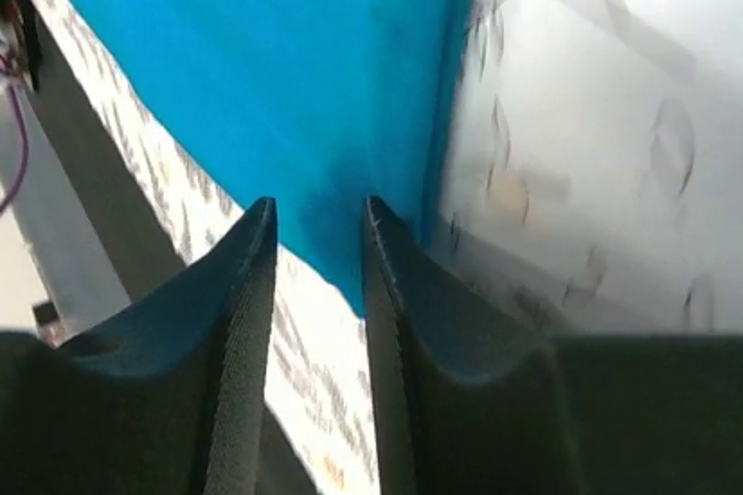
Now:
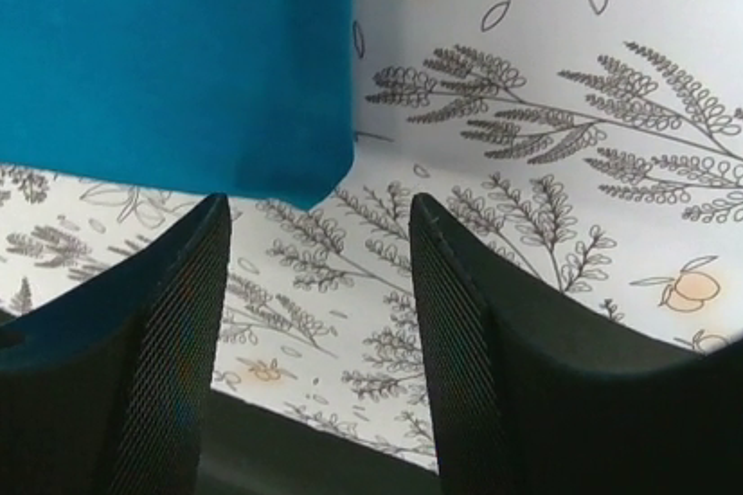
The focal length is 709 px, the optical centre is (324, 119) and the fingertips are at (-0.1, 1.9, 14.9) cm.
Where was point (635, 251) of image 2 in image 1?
out of view
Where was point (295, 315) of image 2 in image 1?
[361, 443]
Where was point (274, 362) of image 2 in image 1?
[341, 472]
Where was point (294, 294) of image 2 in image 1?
[363, 421]
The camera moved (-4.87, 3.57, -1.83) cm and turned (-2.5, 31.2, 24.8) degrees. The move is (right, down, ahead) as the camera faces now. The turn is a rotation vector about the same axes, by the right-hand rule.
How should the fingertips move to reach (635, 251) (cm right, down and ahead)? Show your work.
Match in image 1: out of view, so can't triangulate
Depth ≈ 16.1 cm
Right of the camera = (x - centre x) × depth / focal length = (635 - 324) × 16.1 / 709 = 7.1 cm
Down from the camera = (y - centre y) × depth / focal length = (251 - 119) × 16.1 / 709 = 3.0 cm
Offset = (right, down, depth) - fingertips = (7.1, 3.0, 16.1) - (-0.1, 1.9, 14.9) = (7.2, 1.1, 1.2) cm
Between the fingers? no
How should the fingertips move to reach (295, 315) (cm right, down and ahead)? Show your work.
Match in image 1: (361, 443)
Lens distortion: small
With the camera's turn undone = (361, 443) rotated by (2.5, -31.2, -24.8) degrees = (105, 467)
Disparity in x = 105 - 295 = -190 px
Pixels from centre = 105 - 324 = -219 px
Depth = (focal length × move right - pixels from centre × move ahead) / disparity = (709 × (-4.87) - (-219) × (-1.83)) / (-190) = (-3452.83 - 400.77) / (-190) = -3853.6 / (-190) = 20.3 cm
Right of the camera = (x - centre x) × depth / focal length = (295 - 324) × 20.3 / 709 = -0.8 cm
Down from the camera = (y - centre y) × depth / focal length = (315 - 119) × 20.3 / 709 = 5.6 cm
Offset = (right, down, depth) - fingertips = (-0.8, 5.6, 20.3) - (-0.1, 1.9, 14.9) = (-0.7, 3.7, 5.4) cm
Between the fingers? no
